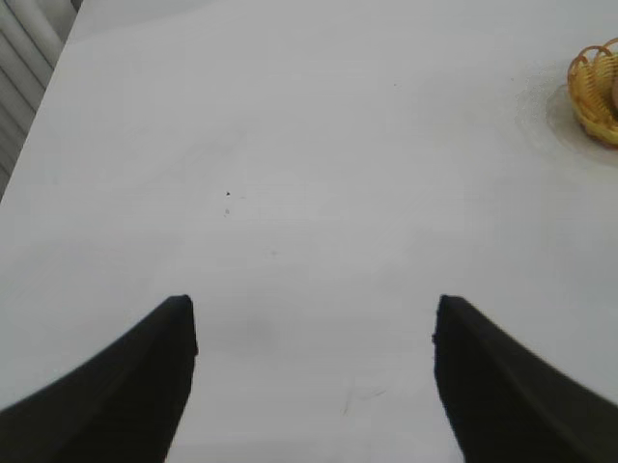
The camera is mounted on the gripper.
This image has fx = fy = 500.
Relative to the camera, the spot at (194, 44) sits at a depth of 56.1 centimetres.
Relative to the camera, the spot at (2, 18) sits at a depth of 55.5 centimetres.
Relative to the camera, the spot at (313, 426) sits at a depth of 32.6 centimetres.
Relative to the camera, the spot at (351, 346) sits at a depth of 35.5 centimetres.
Relative to the camera, the spot at (184, 70) sits at a depth of 53.7 centimetres.
Relative to the camera, the spot at (199, 46) sits at a depth of 55.9 centimetres.
Looking through the camera, the spot at (126, 378) is about 8.3 centimetres away.
The distance separating the spot at (313, 426) and the spot at (126, 378) is roughly 26.8 centimetres.
